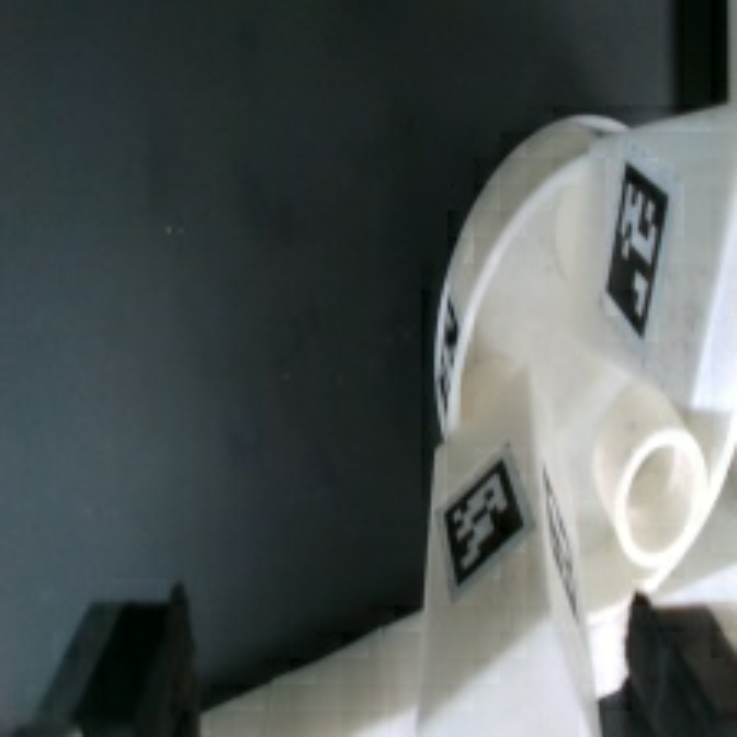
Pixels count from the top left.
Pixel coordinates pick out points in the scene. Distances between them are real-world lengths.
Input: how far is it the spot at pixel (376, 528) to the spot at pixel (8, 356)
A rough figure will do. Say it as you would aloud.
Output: fourteen centimetres
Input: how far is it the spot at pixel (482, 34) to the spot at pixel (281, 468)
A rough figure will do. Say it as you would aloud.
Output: twelve centimetres
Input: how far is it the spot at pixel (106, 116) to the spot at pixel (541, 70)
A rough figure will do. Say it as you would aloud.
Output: fifteen centimetres
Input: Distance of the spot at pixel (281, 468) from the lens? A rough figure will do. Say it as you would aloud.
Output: twenty-one centimetres
